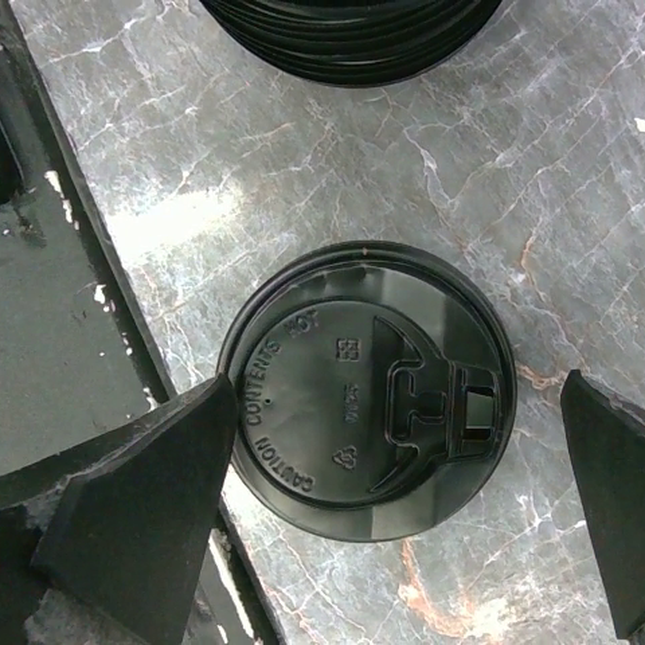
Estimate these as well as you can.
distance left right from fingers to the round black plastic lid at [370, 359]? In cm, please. Roughly 0.8cm left for the round black plastic lid at [370, 359].
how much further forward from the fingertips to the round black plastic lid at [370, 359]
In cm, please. Around 1.0cm forward.
